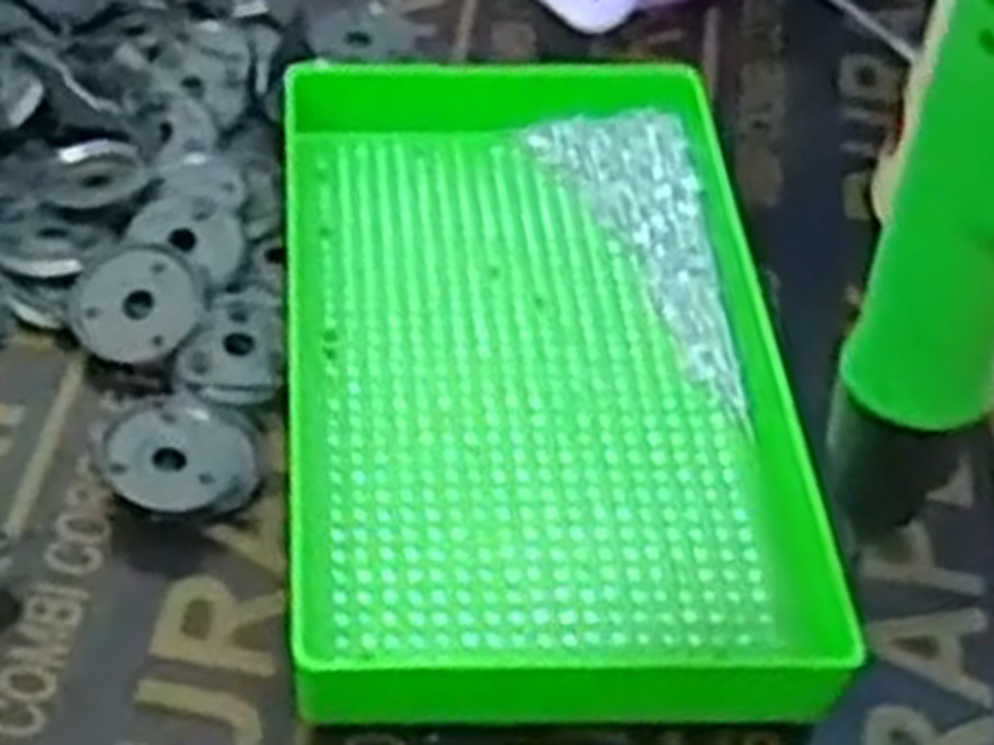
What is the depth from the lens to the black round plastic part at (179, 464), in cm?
52.0
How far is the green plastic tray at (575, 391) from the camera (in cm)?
53.9
